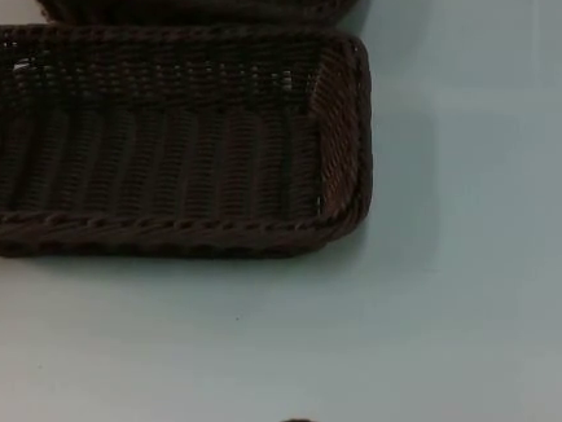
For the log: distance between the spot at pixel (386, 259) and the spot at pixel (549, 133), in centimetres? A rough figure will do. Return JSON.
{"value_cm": 17}

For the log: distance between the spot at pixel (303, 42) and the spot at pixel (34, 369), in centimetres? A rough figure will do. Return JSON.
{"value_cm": 28}

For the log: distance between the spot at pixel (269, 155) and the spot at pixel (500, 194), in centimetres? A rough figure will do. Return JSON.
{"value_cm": 16}

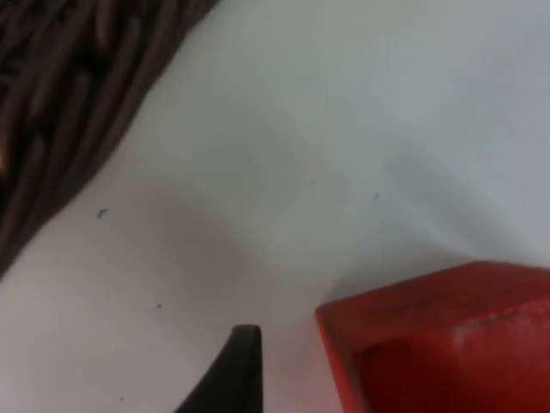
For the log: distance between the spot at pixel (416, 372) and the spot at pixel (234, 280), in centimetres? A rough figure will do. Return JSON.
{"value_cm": 6}

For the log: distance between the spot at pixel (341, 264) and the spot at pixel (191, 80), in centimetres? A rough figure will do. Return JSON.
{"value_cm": 6}

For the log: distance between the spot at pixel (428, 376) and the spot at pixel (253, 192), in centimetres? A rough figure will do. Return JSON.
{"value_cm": 7}

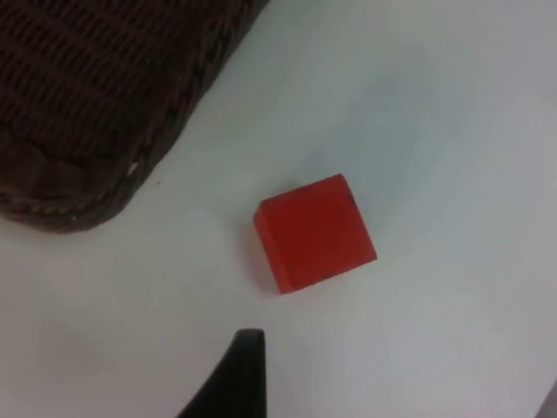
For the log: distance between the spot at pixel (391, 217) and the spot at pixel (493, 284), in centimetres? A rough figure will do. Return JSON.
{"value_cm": 7}

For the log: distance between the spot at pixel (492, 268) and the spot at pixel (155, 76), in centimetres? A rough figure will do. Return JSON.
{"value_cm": 23}

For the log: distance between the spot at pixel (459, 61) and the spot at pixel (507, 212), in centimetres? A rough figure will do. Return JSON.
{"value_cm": 10}

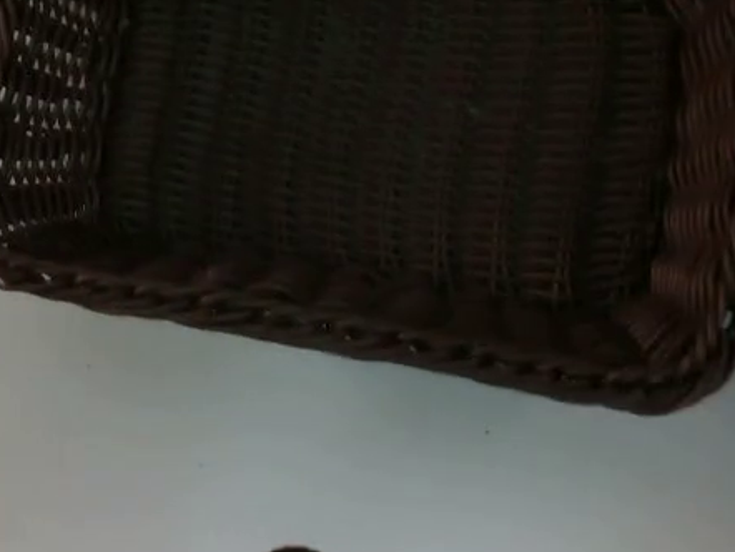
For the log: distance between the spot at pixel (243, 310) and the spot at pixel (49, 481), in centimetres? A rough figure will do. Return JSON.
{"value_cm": 13}

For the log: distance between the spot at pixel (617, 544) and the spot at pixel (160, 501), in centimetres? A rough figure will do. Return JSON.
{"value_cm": 18}

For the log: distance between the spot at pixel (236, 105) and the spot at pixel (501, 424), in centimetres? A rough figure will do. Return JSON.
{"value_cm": 17}

